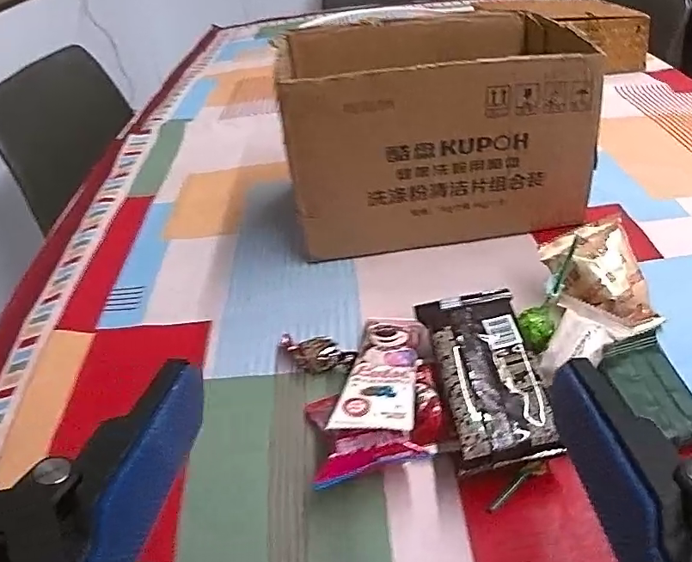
Comparing the point at 671,509 and the point at 554,16, the more distant object is the point at 554,16.
The estimated depth of the point at 370,264 from the camera is 41 cm.
The actual distance between the point at 554,16 and the point at 272,424 is close to 64 cm.
Looking through the camera, the point at 463,215 is about 39 cm away.
Seen from the camera, the point at 428,474 lies at a depth of 26 cm.
The real-world distance between the point at 370,264 and the point at 671,509 is approximately 35 cm.
